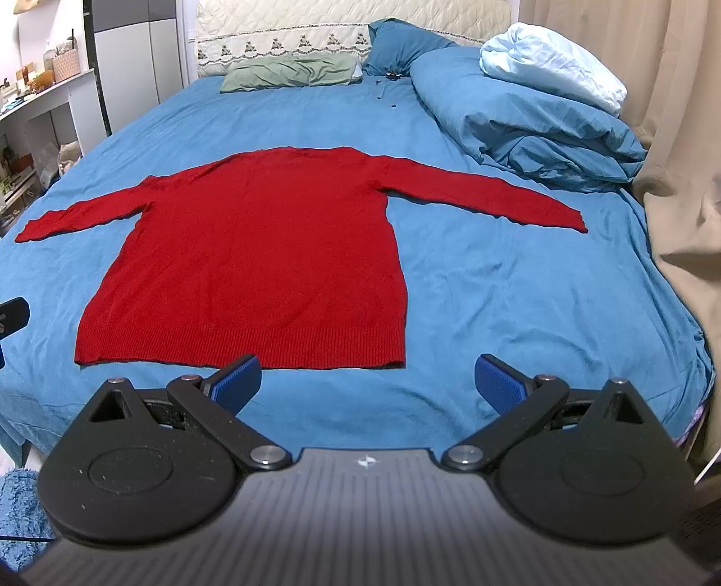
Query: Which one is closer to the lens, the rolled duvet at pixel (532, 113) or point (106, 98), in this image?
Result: the rolled duvet at pixel (532, 113)
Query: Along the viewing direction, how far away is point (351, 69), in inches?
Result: about 51 inches
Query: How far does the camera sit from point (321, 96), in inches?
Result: about 46 inches
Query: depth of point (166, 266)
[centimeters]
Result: about 40 centimeters
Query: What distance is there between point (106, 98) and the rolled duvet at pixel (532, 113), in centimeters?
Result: about 161 centimeters
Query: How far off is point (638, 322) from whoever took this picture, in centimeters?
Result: about 35 centimeters
